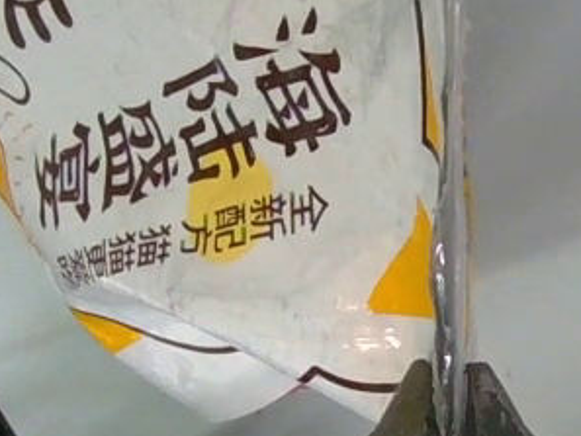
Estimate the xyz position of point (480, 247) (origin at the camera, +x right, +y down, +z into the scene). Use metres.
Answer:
(0.095, 0.015, 0.414)

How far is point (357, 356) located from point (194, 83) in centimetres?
6.4

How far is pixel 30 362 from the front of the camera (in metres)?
0.381

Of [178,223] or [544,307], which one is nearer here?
[178,223]

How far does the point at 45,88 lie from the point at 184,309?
0.063 m

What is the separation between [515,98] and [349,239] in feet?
0.938

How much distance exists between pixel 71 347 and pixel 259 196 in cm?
23.7

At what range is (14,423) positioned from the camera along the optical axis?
37.9cm

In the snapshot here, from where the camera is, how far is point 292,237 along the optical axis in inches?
6.62

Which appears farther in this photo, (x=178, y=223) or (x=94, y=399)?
(x=94, y=399)

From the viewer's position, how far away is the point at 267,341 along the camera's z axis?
17.8 cm

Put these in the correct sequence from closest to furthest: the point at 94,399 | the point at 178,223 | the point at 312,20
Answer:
the point at 312,20, the point at 178,223, the point at 94,399

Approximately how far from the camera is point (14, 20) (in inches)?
8.44

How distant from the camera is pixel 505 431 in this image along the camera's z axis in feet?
0.338

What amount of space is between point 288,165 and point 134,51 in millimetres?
45

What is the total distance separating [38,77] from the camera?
214 millimetres

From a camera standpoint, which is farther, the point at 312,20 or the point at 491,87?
the point at 491,87

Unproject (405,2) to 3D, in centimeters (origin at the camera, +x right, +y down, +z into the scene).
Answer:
(2.0, -3.6, 14.3)

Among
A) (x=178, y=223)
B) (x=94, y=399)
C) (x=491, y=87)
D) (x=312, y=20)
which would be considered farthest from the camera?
(x=491, y=87)

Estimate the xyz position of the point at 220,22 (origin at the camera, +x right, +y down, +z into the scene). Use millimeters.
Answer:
(-12, -37, 170)

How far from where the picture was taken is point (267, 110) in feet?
0.546

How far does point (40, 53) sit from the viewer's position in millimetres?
210

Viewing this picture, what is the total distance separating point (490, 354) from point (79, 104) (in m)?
0.272
